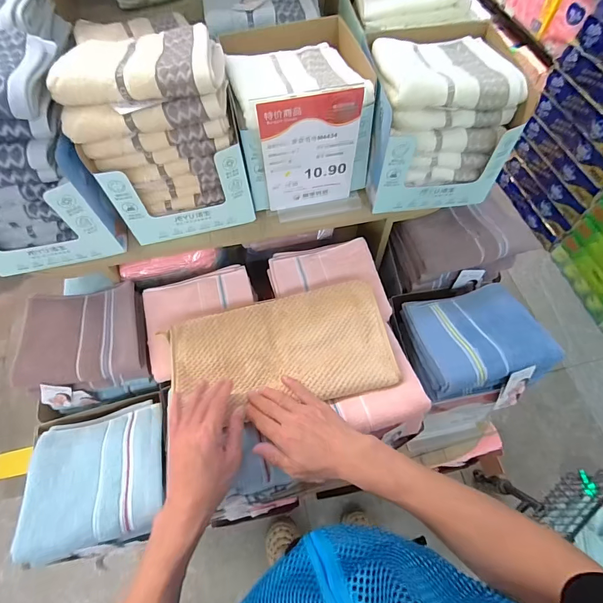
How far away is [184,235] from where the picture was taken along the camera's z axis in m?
0.61

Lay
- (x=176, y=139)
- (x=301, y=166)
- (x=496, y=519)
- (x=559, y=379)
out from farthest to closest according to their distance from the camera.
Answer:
(x=559, y=379) → (x=301, y=166) → (x=176, y=139) → (x=496, y=519)

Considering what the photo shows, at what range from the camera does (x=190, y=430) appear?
0.45m

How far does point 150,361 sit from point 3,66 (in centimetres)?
42.5

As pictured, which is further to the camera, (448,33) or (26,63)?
(448,33)

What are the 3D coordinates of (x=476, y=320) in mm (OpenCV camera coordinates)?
(289, 31, 597)

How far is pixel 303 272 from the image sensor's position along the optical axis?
25.29 inches

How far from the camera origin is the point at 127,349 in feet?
1.91

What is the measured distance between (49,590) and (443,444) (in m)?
1.47

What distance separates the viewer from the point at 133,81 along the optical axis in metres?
0.41

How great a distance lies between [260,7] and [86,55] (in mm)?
312

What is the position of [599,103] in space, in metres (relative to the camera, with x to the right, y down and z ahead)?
(1.182, -0.787, 1.434)

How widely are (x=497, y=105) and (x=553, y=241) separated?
1.73 meters

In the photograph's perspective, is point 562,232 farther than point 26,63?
Yes

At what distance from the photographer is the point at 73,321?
0.61 meters

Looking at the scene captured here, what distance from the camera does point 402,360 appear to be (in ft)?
1.84

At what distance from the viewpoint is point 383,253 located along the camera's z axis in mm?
748

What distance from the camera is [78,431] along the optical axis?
580 mm

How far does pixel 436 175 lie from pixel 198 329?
0.45 meters

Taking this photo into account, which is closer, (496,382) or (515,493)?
(496,382)

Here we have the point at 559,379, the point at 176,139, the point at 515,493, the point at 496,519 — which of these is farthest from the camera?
the point at 559,379

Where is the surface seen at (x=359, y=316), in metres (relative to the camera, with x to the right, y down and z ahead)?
(0.093, 0.024, 0.578)

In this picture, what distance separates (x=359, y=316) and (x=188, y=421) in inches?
11.56
